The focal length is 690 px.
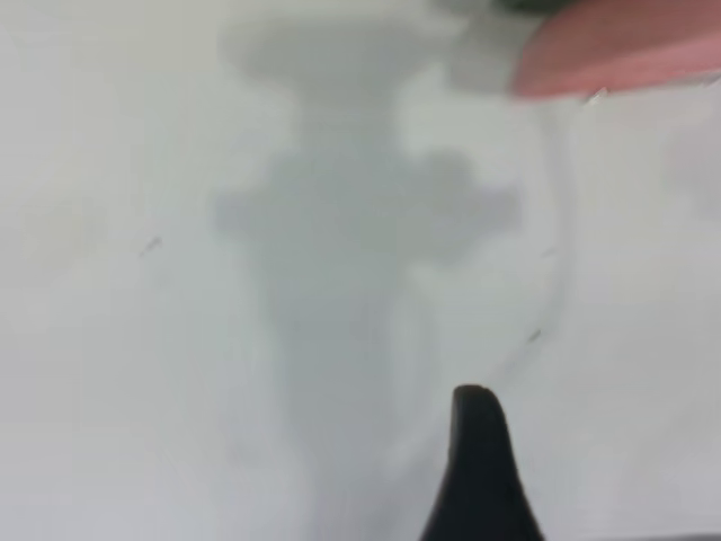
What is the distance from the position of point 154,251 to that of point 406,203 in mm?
143

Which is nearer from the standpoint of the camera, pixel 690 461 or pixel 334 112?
pixel 334 112

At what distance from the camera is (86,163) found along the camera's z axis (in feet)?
1.23

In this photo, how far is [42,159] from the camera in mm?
375

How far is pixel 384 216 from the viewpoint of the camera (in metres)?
0.38

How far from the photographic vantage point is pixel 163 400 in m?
0.41

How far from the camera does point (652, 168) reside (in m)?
0.37

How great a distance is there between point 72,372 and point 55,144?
13.1cm

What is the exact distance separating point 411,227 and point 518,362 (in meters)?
0.10

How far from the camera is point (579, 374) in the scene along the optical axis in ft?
1.32

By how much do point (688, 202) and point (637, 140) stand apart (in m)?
0.04

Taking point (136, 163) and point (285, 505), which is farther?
point (285, 505)

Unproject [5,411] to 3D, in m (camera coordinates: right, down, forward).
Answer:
(-0.215, 0.079, 0.413)

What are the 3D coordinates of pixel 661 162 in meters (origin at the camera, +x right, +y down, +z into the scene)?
(0.156, -0.062, 0.371)

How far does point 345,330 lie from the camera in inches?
15.63

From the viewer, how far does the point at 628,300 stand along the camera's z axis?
0.39 metres

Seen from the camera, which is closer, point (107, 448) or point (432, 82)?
point (432, 82)

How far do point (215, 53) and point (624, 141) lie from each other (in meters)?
0.22

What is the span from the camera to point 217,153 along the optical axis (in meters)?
0.37

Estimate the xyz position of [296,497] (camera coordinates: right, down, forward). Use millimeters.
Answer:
(-44, 134, 425)

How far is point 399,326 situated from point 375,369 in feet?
0.10
